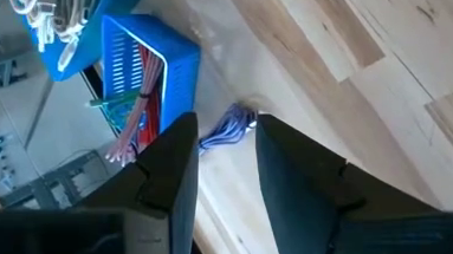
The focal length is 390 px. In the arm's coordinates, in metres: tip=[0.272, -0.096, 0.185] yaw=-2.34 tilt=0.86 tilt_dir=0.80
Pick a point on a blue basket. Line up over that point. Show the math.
Blue basket: pixel (134, 30)
Going straight down, the gripper lands at: (451, 33)
Error right in the picture: about -0.266 m
Error up in the picture: about -0.037 m
Picture right, in the arm's axes = (cos(yaw), sin(yaw)) = (cos(-2.34), sin(-2.34)) = (-0.696, -0.718)
Picture up, in the arm's axes = (-sin(yaw), cos(yaw)) = (0.718, -0.696)
Move = error right * picture right + error up * picture up = -0.266 * (-0.696, -0.718) + (-0.037) * (0.718, -0.696) = (0.159, 0.217) m
New position = tip + move = (0.272, -0.096) + (0.159, 0.217) = (0.431, 0.121) m
Length of the move = sqrt(0.159^2 + 0.217^2) = 0.269 m
Lined up before moving (within 0.02 m)? 0.269 >= 0.02, so no
